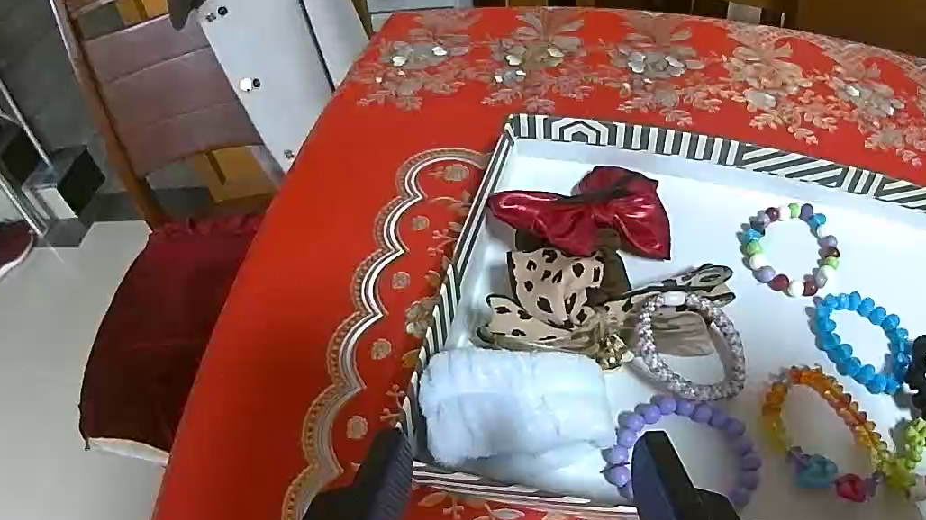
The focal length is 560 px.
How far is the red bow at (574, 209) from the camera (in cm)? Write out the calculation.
Physical span ≈ 9.9 cm
Opposite edges: (488, 206), (666, 214)
Apparent span = sqrt((666 - 488)^2 + (214 - 206)^2) = 178 px
Depth = focal length * physical span / apparent span = 560 * 9.9 / 178 = 31.1 cm
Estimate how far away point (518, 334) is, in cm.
24.6
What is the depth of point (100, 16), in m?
0.56
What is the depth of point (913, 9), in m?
0.66
